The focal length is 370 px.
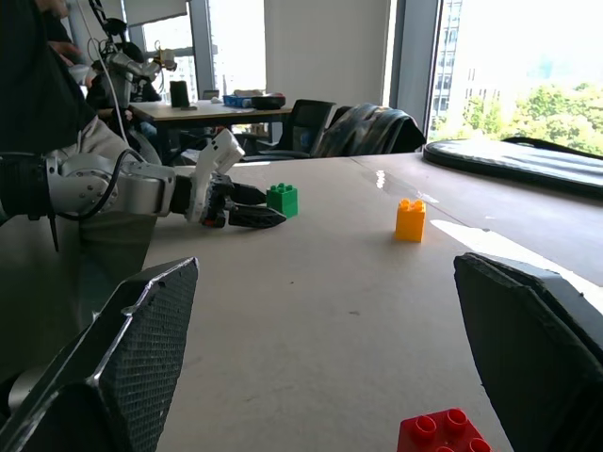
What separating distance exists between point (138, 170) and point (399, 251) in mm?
302

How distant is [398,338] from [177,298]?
0.742ft

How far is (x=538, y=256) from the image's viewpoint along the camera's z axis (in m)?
0.38

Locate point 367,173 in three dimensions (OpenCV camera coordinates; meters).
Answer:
(0.141, -0.104, 0.719)

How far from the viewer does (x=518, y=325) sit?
0.235 feet

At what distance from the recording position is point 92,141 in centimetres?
78.1

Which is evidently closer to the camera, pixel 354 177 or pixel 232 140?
pixel 232 140

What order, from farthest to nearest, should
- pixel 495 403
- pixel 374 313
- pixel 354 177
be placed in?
pixel 354 177 → pixel 374 313 → pixel 495 403

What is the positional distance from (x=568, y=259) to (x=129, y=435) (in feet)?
1.44

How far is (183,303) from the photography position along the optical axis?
0.300ft

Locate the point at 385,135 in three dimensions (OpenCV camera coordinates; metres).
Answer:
(0.243, -0.246, 0.991)

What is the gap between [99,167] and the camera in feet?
1.30

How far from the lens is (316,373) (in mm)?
249

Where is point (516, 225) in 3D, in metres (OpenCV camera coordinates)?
(0.278, -0.003, 0.462)

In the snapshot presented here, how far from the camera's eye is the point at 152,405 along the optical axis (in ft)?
0.24

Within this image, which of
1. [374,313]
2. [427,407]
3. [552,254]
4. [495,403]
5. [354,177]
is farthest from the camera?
[354,177]

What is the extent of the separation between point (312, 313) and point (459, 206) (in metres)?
0.33

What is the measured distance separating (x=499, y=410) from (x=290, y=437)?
6.11 inches

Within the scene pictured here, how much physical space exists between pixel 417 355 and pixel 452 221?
0.27 metres

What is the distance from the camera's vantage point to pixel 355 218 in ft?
1.62

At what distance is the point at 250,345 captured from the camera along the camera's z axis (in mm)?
275

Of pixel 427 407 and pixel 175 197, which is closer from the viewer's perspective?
pixel 427 407

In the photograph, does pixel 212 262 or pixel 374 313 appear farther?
pixel 212 262
